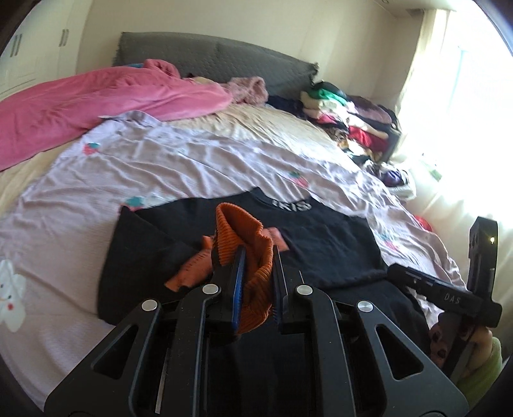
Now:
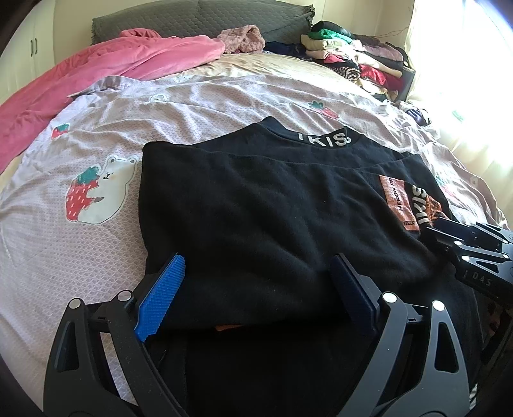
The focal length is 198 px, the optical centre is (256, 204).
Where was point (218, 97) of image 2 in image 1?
[224, 161]
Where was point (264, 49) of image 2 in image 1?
[266, 102]
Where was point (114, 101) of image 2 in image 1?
[144, 141]
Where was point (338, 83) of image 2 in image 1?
[322, 148]
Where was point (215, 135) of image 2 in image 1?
[220, 193]
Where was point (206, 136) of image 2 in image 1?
[214, 193]
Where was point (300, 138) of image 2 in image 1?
[274, 204]
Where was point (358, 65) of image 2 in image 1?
[348, 127]
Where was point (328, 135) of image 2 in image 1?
[293, 203]
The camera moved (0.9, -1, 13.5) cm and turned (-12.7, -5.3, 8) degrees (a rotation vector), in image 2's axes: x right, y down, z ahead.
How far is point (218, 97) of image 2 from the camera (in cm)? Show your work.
Match in image 1: (224, 161)
Lens distortion: too large to triangulate
Estimated depth ≈ 29.6 cm
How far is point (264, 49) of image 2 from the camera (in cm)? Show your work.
Match in image 1: (266, 102)
Lens distortion: too large to triangulate
Estimated depth ≈ 128.9 cm
